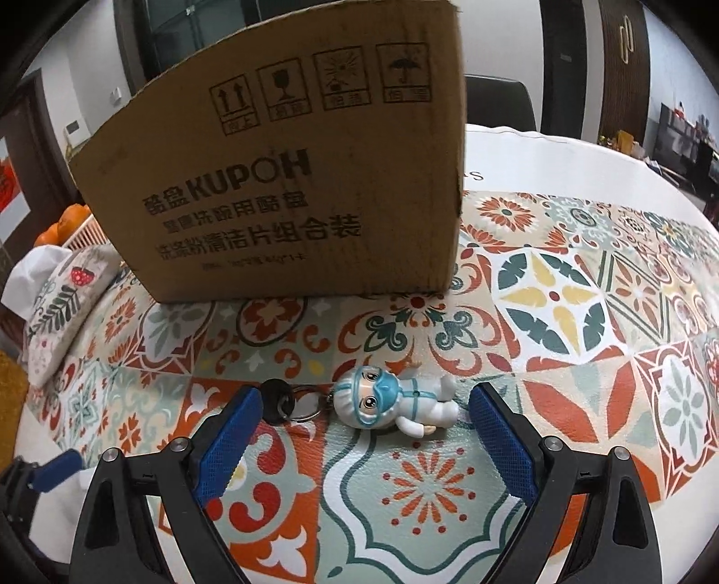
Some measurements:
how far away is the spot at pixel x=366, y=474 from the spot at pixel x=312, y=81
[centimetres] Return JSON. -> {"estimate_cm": 15.2}
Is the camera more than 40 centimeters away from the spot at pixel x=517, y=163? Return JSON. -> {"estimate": false}
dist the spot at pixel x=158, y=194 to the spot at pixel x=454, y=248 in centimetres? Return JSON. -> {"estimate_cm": 15.7}
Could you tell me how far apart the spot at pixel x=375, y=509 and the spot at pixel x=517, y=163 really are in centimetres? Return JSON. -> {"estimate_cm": 38.3}
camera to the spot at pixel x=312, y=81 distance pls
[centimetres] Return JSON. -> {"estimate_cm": 7.0}
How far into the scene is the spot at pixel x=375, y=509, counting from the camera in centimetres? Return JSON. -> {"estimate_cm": 9.1}
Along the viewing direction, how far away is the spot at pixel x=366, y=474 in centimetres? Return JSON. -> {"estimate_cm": 10.2}
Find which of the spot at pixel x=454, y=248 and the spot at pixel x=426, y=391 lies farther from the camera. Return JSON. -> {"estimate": "spot at pixel x=454, y=248"}
